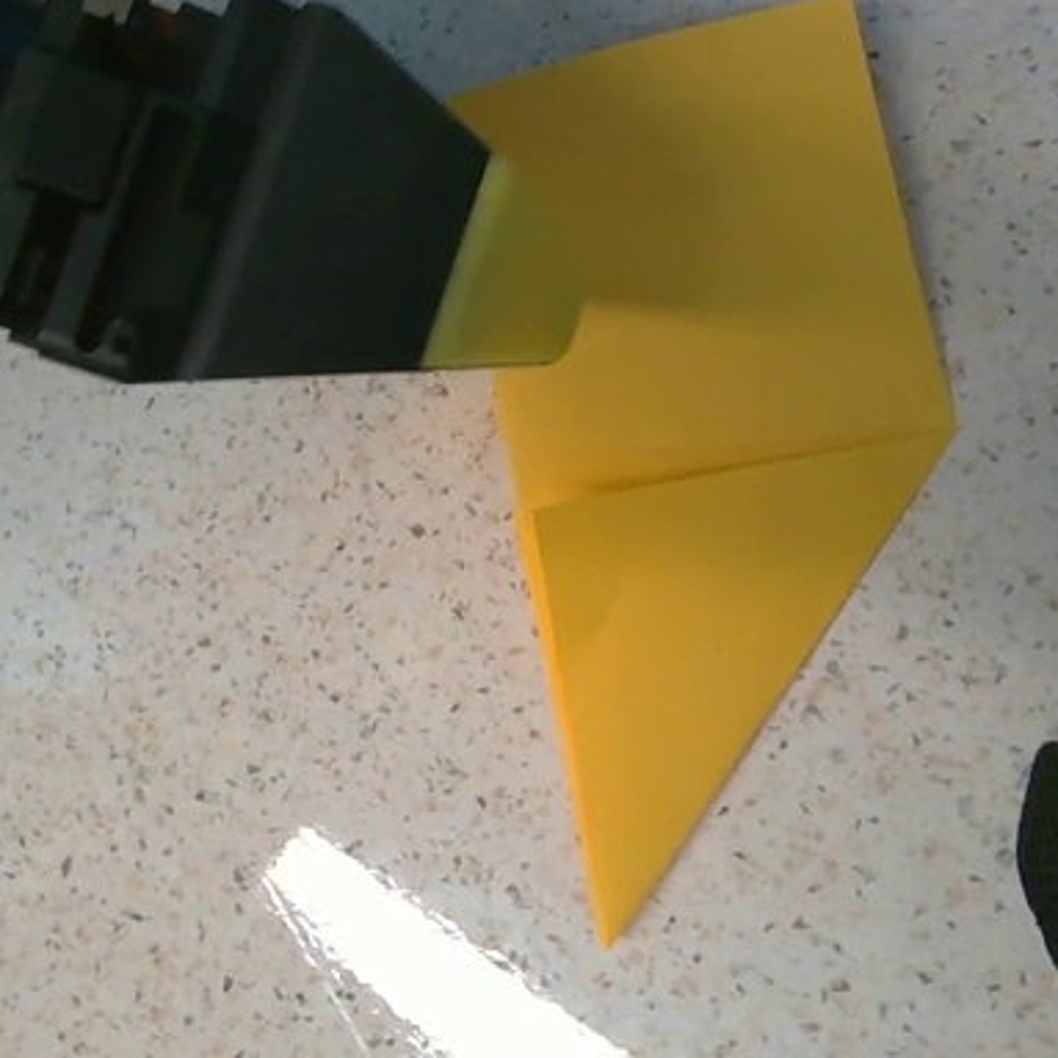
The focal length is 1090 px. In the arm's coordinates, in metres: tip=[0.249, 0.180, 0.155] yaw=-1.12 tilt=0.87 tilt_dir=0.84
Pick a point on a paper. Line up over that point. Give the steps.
Paper: at (727, 443)
Spot straight below the gripper: (805, 787)
Error right in the image ~ -0.009 m
Error up in the image ~ 0.073 m
Image right, in the arm's axes = (cos(yaw), sin(yaw)) = (cos(-1.12), sin(-1.12)) = (0.436, -0.900)
Image up, in the arm's axes = (-sin(yaw), cos(yaw)) = (0.900, 0.436)
Move = error right * image right + error up * image up = -0.009 * (0.436, -0.900) + 0.073 * (0.900, 0.436) = (0.062, 0.040) m
Target = tip + move = (0.249, 0.180) + (0.062, 0.040) = (0.311, 0.220) m
Distance to move = sqrt(0.062**2 + 0.040**2) = 0.074 m
Lined up before the move (within 0.02 m)? 0.074 >= 0.02, so no
